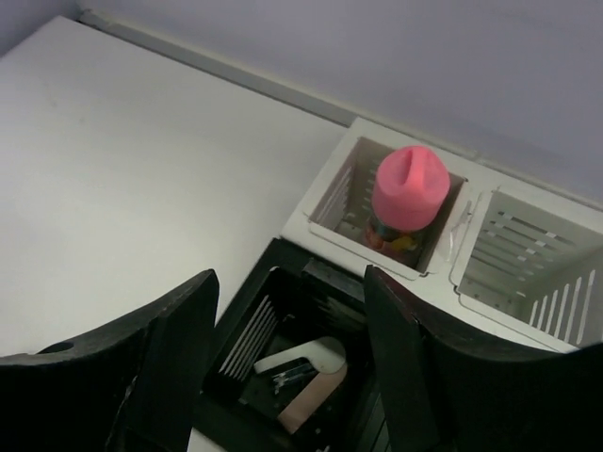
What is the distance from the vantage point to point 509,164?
0.401 meters

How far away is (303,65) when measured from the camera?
43.7 cm

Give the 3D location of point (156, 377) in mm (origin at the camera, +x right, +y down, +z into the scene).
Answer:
(-35, 35, 88)

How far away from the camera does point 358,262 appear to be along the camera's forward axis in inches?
8.09

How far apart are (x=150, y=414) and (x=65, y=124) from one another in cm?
45.4

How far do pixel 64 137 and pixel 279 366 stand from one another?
0.362m

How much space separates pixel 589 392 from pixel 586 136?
1.279ft

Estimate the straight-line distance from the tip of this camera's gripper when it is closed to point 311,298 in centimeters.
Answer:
8.0

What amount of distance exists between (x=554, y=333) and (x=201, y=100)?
41.5 cm

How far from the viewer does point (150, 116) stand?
434 mm

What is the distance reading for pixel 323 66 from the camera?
16.61 inches

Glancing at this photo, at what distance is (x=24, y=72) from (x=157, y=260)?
13.56 inches

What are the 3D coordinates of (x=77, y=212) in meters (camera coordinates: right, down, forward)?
(-0.229, -0.017, 0.375)

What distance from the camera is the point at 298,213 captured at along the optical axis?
0.222 metres

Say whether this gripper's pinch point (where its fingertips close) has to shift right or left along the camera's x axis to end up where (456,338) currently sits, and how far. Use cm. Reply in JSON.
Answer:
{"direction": "right", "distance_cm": 3.8}

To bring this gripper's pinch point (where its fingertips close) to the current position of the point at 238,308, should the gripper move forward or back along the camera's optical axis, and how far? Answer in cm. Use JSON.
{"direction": "forward", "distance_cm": 4.7}

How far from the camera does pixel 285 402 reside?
0.267 meters

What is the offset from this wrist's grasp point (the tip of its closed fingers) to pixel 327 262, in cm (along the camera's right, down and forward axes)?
(1.9, -0.1, 6.0)

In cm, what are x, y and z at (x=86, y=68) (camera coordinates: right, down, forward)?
(-28.0, -20.7, 47.5)

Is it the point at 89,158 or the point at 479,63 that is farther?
the point at 89,158

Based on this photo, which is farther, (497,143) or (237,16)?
(237,16)

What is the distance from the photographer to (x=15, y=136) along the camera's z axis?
423 millimetres

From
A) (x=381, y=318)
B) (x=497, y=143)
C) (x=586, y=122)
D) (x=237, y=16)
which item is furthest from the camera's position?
(x=237, y=16)

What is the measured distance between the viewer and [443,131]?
41.2 centimetres

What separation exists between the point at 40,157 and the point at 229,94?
22.2cm

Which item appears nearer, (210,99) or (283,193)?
(283,193)

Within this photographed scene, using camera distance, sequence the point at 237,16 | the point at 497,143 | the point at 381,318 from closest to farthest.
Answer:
the point at 381,318
the point at 497,143
the point at 237,16
